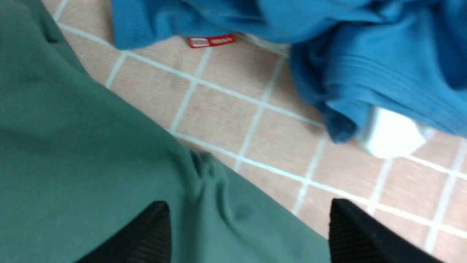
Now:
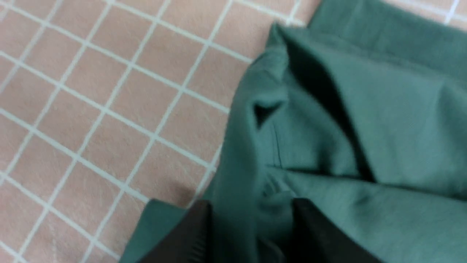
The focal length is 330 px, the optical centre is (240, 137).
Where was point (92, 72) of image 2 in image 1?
out of view
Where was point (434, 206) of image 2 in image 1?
out of view
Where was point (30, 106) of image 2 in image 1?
out of view
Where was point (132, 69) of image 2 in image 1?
out of view
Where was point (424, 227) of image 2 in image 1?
out of view
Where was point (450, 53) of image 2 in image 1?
out of view
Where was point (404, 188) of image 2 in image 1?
out of view
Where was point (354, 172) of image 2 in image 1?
out of view
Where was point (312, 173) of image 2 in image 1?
out of view
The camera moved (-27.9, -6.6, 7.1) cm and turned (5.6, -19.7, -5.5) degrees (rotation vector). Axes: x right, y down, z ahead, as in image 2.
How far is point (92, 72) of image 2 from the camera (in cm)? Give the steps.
Same point in image 1: out of view, so can't triangulate
Depth ~ 28.3 cm
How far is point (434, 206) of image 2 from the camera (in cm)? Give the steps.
Same point in image 1: out of view, so can't triangulate
Depth ~ 18.8 cm
